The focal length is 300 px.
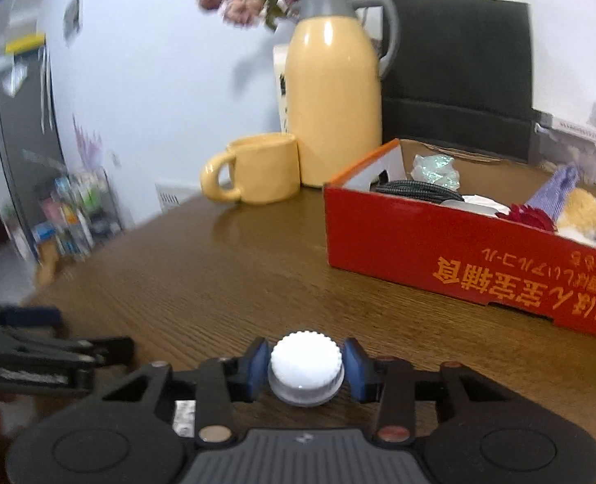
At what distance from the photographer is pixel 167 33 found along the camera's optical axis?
0.79m

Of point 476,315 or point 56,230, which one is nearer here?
point 476,315

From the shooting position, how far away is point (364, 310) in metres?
0.20

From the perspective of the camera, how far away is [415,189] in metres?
0.26

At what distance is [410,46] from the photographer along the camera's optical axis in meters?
0.40

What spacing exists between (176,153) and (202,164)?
15.1 centimetres

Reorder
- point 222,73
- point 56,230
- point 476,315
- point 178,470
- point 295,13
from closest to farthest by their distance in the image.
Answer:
1. point 178,470
2. point 476,315
3. point 295,13
4. point 222,73
5. point 56,230

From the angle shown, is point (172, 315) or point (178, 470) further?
point (172, 315)

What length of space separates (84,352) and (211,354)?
0.260 ft

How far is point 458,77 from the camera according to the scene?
376 millimetres

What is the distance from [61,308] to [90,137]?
5.664 ft

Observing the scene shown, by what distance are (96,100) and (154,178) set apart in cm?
68.3

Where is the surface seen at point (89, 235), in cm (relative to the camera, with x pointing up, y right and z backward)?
(6.8, -118.4, -143.4)

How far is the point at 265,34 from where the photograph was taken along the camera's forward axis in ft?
2.07

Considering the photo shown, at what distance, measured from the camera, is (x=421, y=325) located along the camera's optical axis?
0.595ft

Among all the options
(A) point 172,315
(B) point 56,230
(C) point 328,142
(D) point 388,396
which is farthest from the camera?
(B) point 56,230

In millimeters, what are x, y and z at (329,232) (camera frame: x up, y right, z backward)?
(8, 24, -232)

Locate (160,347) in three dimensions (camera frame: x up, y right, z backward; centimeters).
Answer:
(-6.9, -9.4, -18.2)

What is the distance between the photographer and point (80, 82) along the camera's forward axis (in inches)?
50.74

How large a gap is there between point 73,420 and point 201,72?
966 millimetres

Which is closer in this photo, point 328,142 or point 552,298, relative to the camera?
point 552,298

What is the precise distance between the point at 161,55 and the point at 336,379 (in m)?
1.14

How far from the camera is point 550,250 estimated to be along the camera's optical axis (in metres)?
0.14
